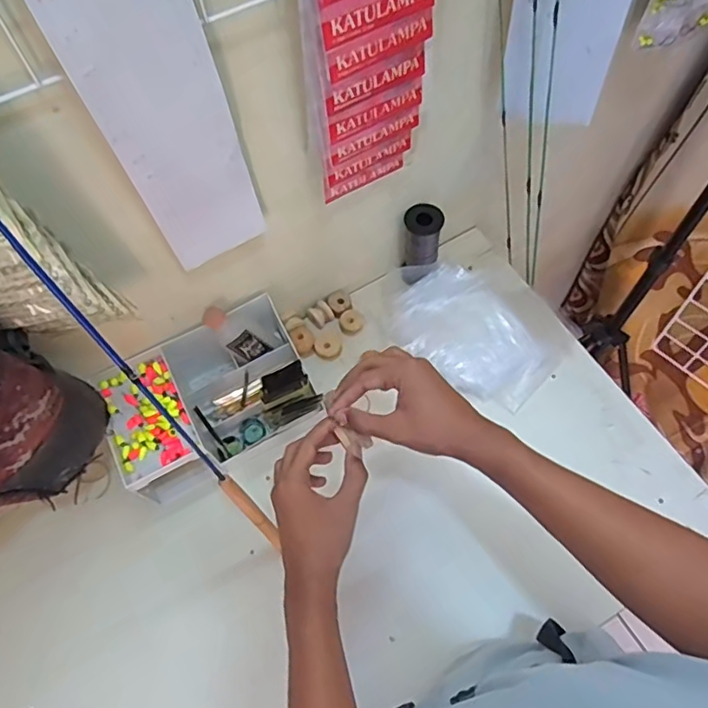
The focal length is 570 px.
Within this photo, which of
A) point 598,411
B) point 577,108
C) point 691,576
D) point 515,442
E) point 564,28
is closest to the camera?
point 691,576

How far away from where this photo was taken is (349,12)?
412 millimetres

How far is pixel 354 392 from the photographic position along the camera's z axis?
19.45 inches

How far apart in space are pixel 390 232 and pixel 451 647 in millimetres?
495

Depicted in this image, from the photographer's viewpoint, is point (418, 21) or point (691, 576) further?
point (418, 21)

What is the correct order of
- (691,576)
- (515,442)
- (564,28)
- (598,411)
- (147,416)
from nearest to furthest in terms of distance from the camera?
(691,576) → (515,442) → (564,28) → (147,416) → (598,411)

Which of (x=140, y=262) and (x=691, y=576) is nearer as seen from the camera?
(x=691, y=576)

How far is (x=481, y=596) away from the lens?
615 millimetres

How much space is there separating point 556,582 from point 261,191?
50.6 cm

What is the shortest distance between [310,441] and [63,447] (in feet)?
0.837

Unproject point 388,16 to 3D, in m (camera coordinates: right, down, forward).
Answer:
(0.026, -0.257, 0.432)

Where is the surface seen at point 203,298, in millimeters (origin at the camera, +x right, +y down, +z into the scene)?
(-173, -64, 651)

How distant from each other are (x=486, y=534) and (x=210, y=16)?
0.561 metres

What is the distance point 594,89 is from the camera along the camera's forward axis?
55.9cm

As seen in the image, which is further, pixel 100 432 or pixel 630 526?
pixel 100 432

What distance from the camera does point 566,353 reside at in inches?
28.41

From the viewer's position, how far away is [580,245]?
3.621 ft

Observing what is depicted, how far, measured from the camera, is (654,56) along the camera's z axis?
73.8cm

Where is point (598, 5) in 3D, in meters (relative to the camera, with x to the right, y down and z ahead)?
(0.210, -0.299, 0.488)

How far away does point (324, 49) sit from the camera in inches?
16.87

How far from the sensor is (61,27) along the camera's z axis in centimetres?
33.4

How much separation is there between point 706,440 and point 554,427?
0.590 m

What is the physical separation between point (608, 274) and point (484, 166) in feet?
1.549
